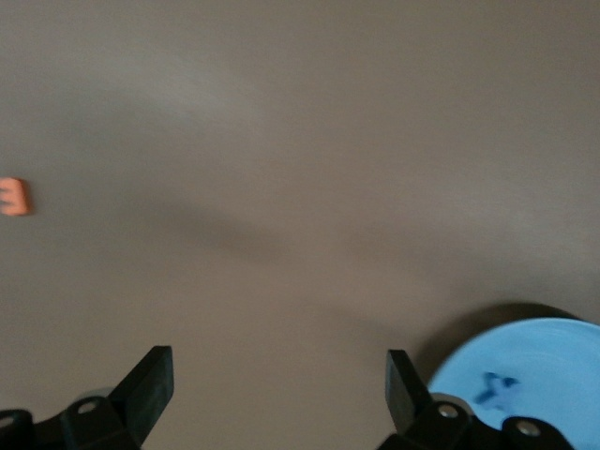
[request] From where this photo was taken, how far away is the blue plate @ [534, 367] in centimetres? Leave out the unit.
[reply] 30.0
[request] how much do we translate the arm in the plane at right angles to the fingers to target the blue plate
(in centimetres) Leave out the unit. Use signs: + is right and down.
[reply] (20.3, 6.5)
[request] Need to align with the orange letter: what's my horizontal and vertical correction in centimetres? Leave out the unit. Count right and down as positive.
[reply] (-24.5, -8.1)
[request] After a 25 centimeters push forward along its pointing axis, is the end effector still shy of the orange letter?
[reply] No.
